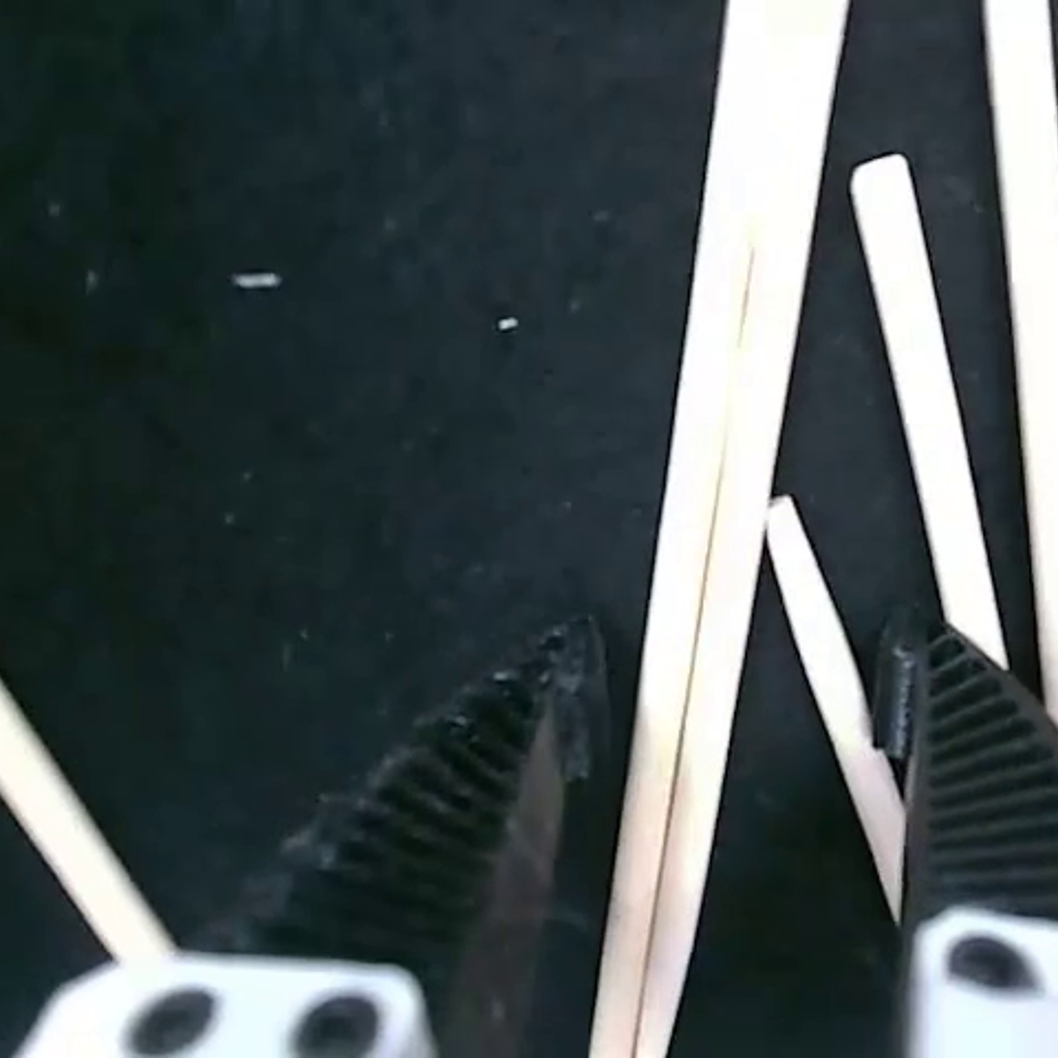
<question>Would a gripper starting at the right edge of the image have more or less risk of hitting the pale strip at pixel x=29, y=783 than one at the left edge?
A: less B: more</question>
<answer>A</answer>
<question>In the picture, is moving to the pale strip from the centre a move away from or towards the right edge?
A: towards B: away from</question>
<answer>B</answer>
